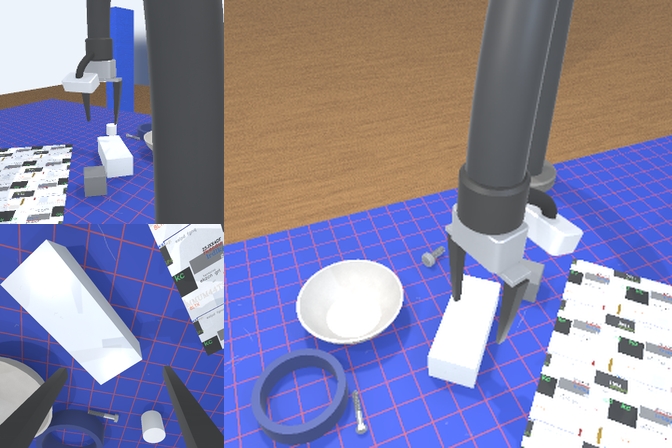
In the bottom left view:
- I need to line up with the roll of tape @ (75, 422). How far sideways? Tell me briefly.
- 6.1 cm left, approximately.
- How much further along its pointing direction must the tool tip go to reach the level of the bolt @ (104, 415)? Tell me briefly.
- 7.8 cm or so.
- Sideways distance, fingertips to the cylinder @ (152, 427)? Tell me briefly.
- Probably 4.0 cm right.
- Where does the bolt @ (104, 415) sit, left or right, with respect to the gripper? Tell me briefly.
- My answer: left.
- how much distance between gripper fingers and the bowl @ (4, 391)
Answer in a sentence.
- It measures 19.0 cm.
